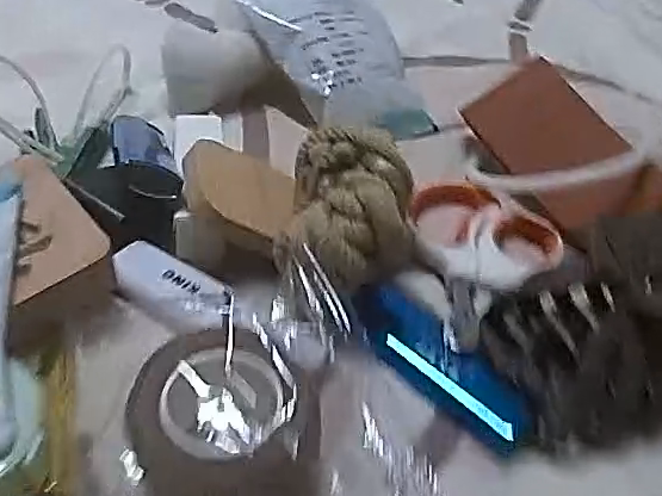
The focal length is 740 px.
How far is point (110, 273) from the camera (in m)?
0.21
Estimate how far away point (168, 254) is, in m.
0.24
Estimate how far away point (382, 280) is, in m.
0.24
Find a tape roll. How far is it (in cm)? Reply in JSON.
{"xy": [218, 417], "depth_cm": 17.0}
